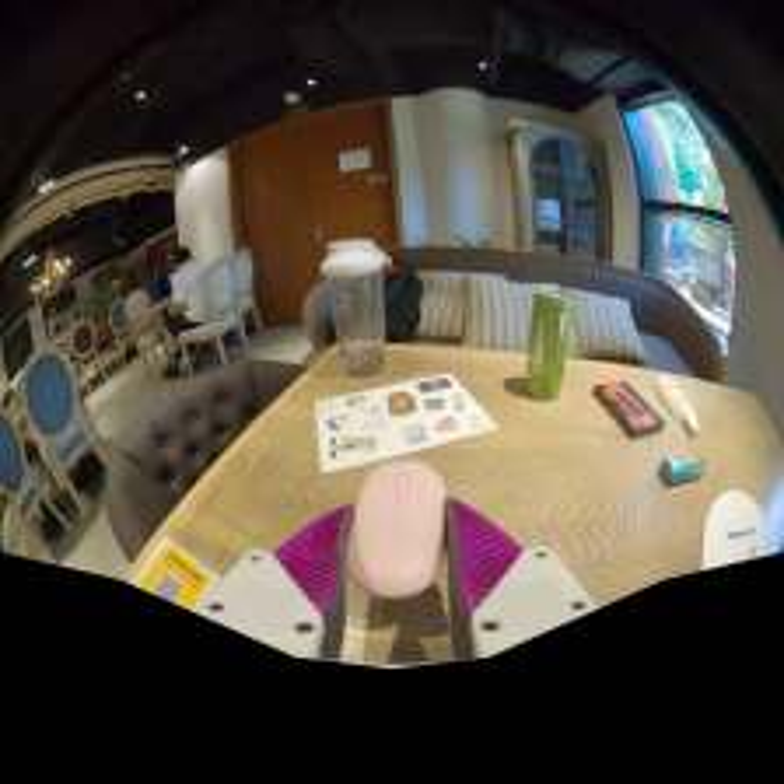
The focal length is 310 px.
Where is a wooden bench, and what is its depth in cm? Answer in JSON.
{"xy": [561, 474], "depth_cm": 28.4}
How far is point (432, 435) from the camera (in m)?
0.365
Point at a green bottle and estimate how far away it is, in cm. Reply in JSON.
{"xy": [547, 341], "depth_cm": 36.4}
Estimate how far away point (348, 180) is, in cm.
248.3
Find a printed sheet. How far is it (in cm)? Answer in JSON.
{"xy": [407, 418], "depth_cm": 40.1}
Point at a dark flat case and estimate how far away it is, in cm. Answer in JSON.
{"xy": [628, 407], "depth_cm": 34.0}
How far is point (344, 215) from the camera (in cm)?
266.9
